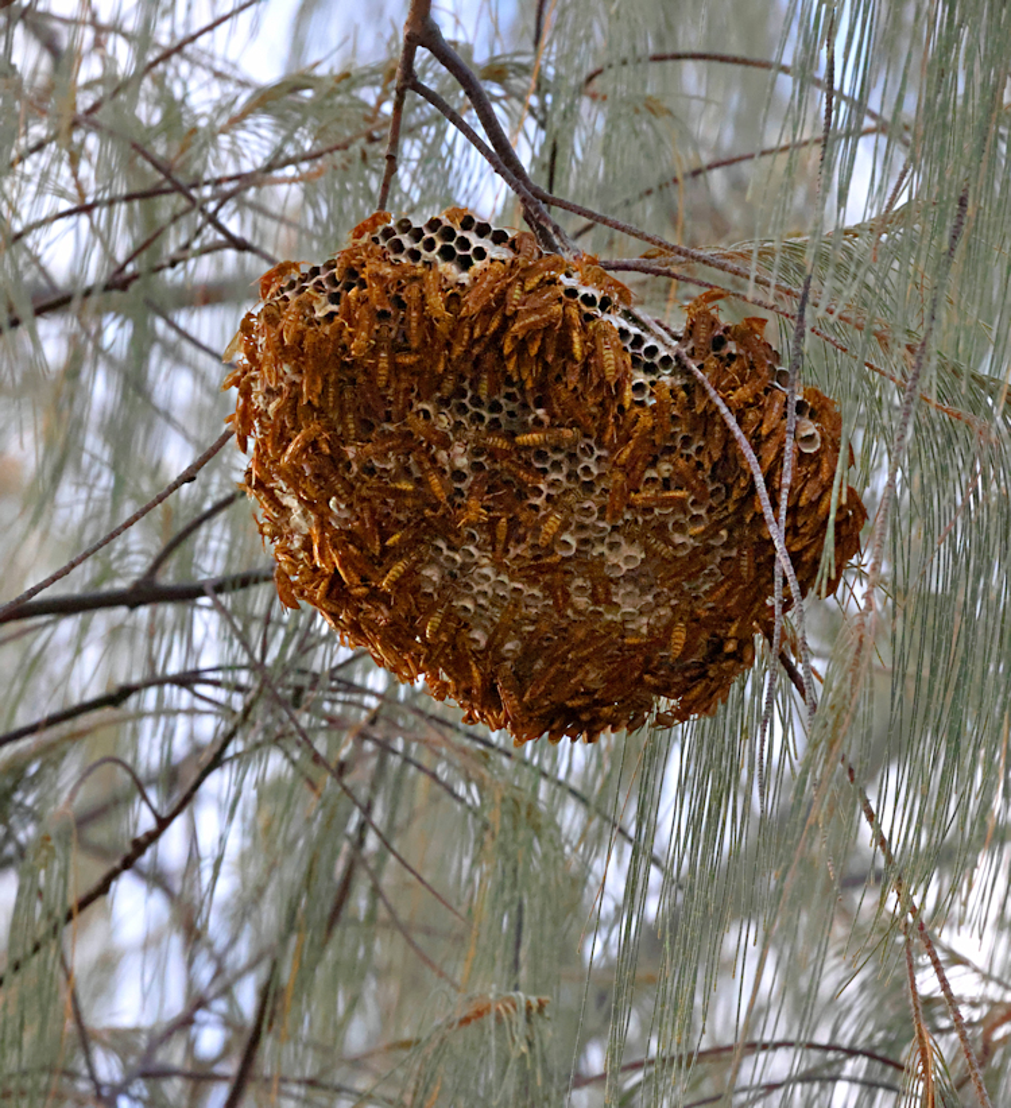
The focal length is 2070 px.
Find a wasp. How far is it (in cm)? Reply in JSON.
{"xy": [436, 301], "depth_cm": 60.8}
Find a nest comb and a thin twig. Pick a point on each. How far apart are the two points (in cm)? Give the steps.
Nest comb: pixel (522, 479), depth: about 63.2 cm
Thin twig: pixel (790, 436), depth: about 59.2 cm
Offset in the image plane: about 7.7 cm
Depth offset = 63.2 - 59.2 = 4.0 cm
Straight-line distance = sqrt(offset in the image plane^2 + depth offset^2) = sqrt(7.7^2 + 4.0^2) = 8.7 cm
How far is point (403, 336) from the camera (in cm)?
61.6
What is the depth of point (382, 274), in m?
0.612
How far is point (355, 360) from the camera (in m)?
0.619
